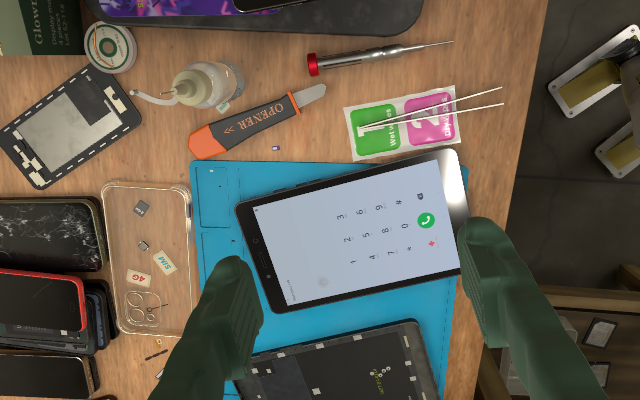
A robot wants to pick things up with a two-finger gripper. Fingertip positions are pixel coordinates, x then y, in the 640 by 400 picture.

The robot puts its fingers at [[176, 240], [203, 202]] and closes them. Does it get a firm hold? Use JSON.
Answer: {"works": false, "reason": "slips"}

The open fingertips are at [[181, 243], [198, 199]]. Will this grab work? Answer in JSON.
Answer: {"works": false, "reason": "slips"}

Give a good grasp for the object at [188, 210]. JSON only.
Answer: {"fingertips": [[175, 229], [205, 223]]}

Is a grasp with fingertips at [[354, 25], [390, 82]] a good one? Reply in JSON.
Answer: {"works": true}

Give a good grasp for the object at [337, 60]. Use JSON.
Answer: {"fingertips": [[376, 32], [382, 75]]}

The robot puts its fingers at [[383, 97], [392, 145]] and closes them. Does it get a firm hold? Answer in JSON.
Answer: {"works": true}

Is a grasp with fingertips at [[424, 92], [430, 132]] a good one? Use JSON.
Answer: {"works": true}

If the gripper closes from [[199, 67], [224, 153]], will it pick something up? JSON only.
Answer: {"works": false, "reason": "slips"}

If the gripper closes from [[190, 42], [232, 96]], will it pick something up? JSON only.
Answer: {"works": false, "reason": "misses"}

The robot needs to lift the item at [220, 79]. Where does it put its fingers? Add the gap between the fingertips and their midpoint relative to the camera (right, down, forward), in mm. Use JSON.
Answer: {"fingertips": [[185, 60], [197, 113]], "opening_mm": 35, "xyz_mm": [-86, -76, 295]}

